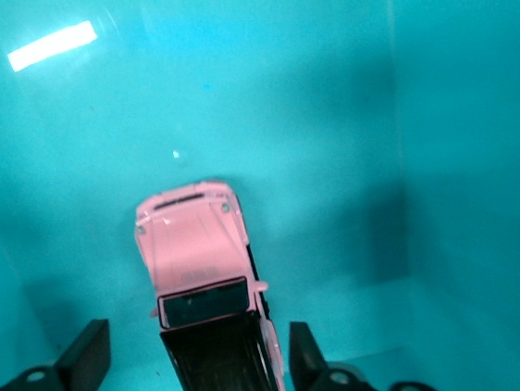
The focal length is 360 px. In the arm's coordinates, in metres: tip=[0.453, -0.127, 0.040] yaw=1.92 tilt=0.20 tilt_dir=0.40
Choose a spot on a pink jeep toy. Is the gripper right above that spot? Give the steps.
Pink jeep toy: pixel (218, 335)
Going straight down, the gripper lands at: (202, 333)
Offset right in the picture ≈ 0.008 m
Offset up in the picture ≈ 0.001 m
Picture right, in the arm's axes = (cos(yaw), sin(yaw)) = (cos(1.92), sin(1.92)) = (-0.342, 0.940)
Picture up, in the arm's axes = (-sin(yaw), cos(yaw)) = (-0.940, -0.342)
Move = offset right · picture right + offset up · picture up = 0.008 · (-0.342, 0.940) + 0.001 · (-0.940, -0.342) = (-0.004, 0.007) m
Goal = tip + move = (0.453, -0.127) + (-0.004, 0.007) = (0.449, -0.120) m
Length of the move = √((-0.004)² + 0.007²) = 0.008 m
Lined up (within 0.02 m)? 0.008 < 0.02, so yes
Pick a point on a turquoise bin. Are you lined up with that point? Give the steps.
Turquoise bin: pixel (352, 105)
Going straight down, the gripper lands at: (202, 333)
Offset right in the picture ≈ 0.076 m
Offset up in the picture ≈ 0.098 m
Picture right, in the arm's axes = (cos(yaw), sin(yaw)) = (cos(1.92), sin(1.92)) = (-0.342, 0.940)
Picture up, in the arm's axes = (-sin(yaw), cos(yaw)) = (-0.940, -0.342)
Move = offset right · picture right + offset up · picture up = 0.076 · (-0.342, 0.940) + 0.098 · (-0.940, -0.342) = (-0.118, 0.038) m
Goal = tip + move = (0.453, -0.127) + (-0.118, 0.038) = (0.335, -0.089) m
Length of the move = √((-0.118)² + 0.038²) = 0.124 m
Lined up (within 0.02 m)? 0.124 ≥ 0.02, so no
